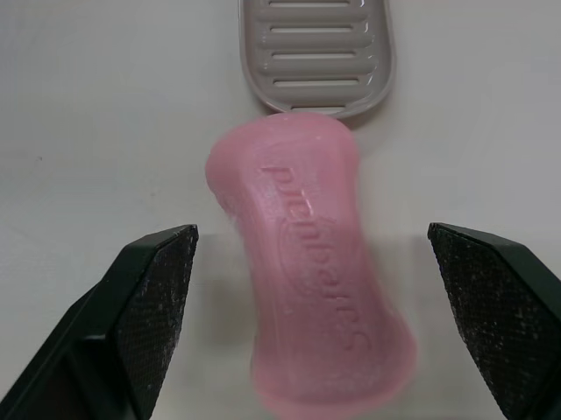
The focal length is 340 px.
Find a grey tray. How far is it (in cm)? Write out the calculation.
Position in the image: (320, 56)
Edges: (242, 59), (394, 59)
Size in pixels = 394 - 242 = 152 px
True size ~ 5.7 cm
Depth = focal length * true size / size in pixels = 340 * 5.7 / 152 = 12.8 cm
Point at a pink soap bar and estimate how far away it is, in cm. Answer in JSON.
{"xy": [334, 352], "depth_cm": 8.2}
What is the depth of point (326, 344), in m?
0.083
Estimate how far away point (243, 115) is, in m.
0.127
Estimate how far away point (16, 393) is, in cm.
5.2
